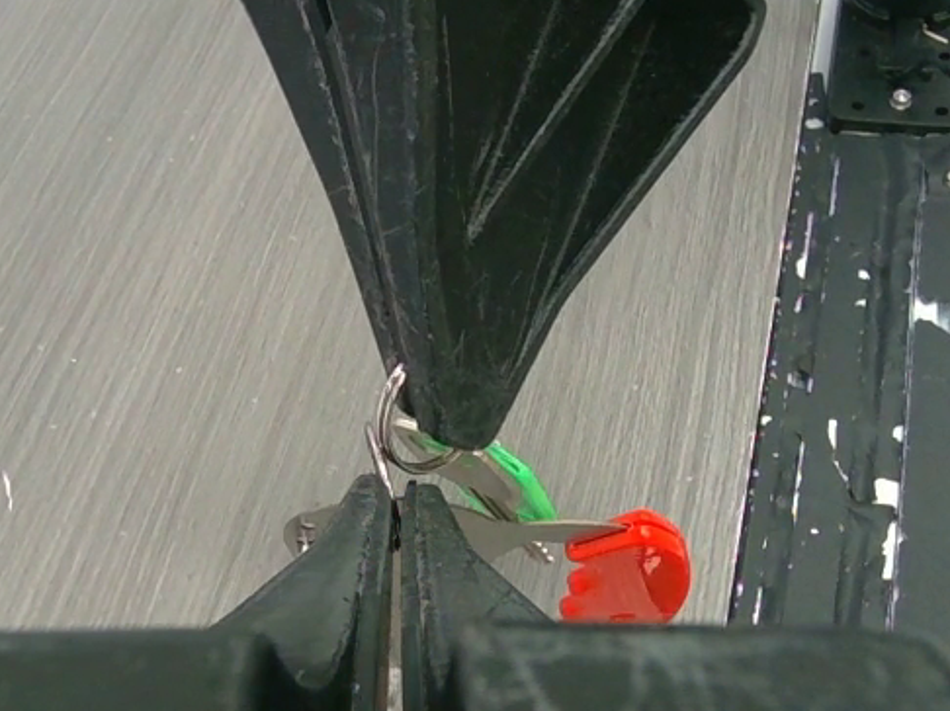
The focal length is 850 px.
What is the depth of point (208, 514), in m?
0.43
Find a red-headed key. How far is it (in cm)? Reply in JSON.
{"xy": [628, 583], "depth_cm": 18.8}
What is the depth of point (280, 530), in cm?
41.8
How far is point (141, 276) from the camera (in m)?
0.52
